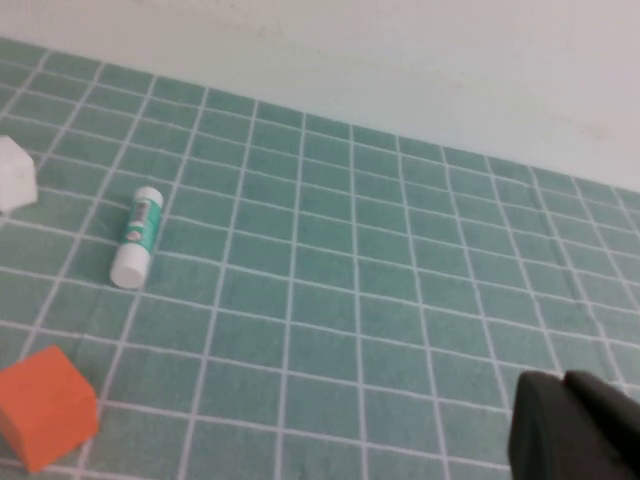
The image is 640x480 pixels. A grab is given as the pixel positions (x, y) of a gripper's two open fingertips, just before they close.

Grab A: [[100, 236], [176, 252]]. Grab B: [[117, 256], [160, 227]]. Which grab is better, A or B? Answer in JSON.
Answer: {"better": "A", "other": "too_narrow"}

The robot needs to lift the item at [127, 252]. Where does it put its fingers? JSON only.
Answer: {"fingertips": [[108, 236], [171, 246]]}

